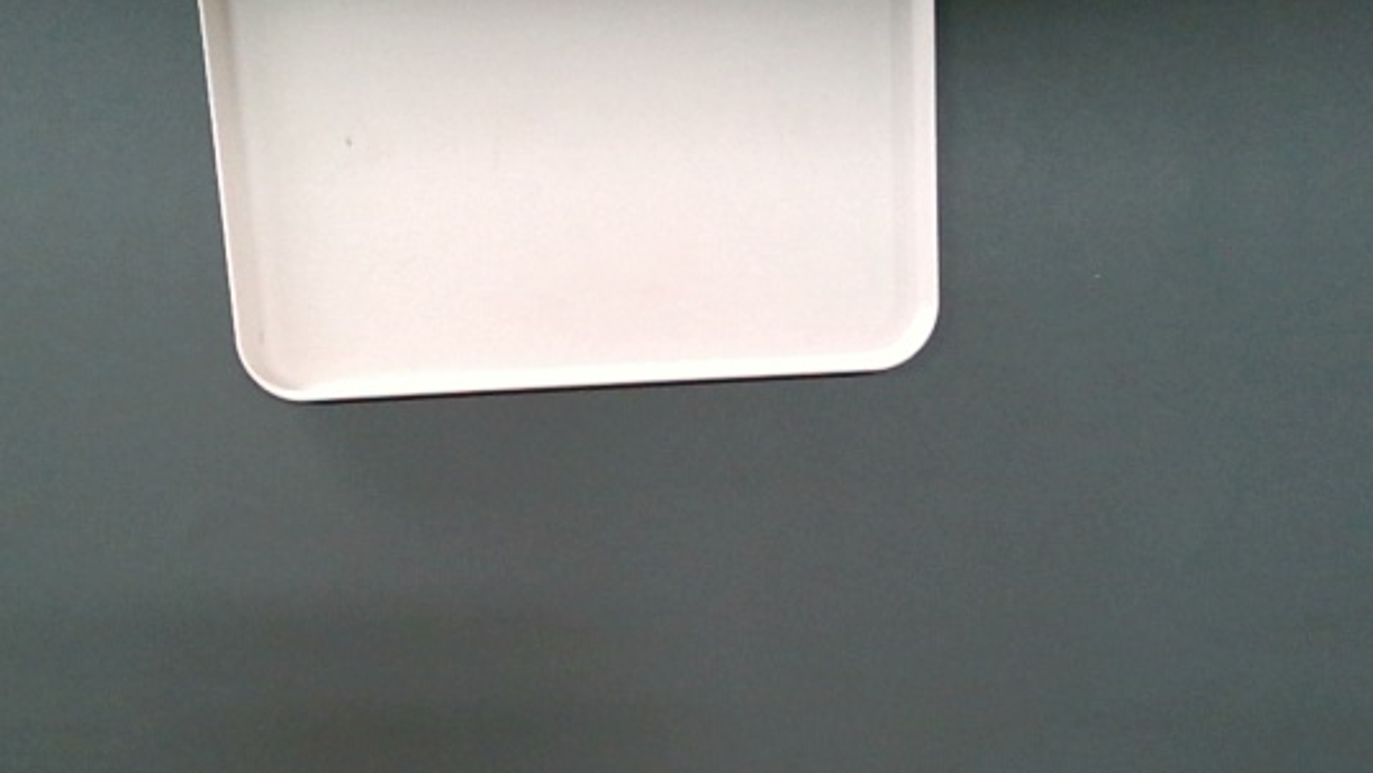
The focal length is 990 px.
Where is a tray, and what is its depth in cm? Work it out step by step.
Location: (560, 124)
Opposite edges: (215, 141), (933, 102)
Apparent span = √((933 − 215)² + (141 − 102)²) = 719 px
Physical span ≈ 37.6 cm
Depth = focal length × physical span / apparent span = 990 × 37.6 / 719 = 51.8 cm
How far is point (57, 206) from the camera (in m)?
0.531
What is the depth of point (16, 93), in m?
0.522
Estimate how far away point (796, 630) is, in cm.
55.7
